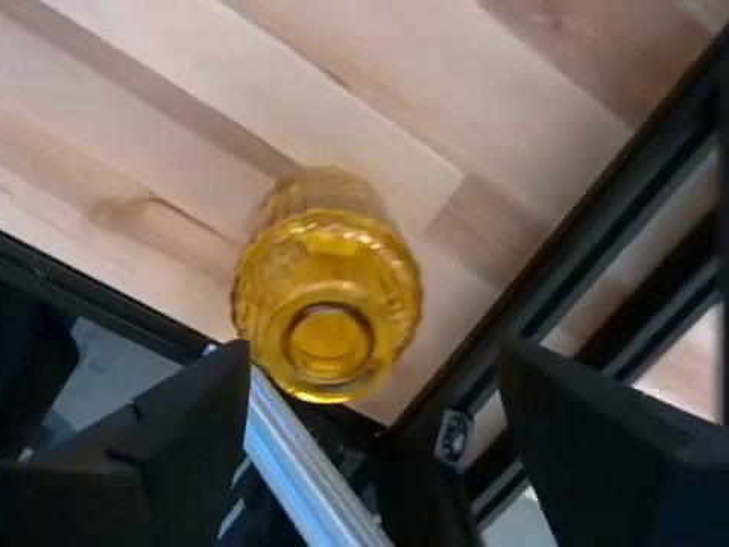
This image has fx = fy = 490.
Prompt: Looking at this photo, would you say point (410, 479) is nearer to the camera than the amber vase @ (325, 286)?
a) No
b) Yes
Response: a

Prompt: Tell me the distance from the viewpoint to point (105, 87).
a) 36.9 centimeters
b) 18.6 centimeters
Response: b

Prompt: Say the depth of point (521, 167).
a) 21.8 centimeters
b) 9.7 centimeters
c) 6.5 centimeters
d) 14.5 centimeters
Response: a

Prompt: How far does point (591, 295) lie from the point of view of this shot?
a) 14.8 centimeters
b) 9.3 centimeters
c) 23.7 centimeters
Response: c

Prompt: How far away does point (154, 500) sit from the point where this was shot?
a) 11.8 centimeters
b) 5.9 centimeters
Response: b

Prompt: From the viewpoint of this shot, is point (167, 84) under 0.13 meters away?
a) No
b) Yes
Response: a

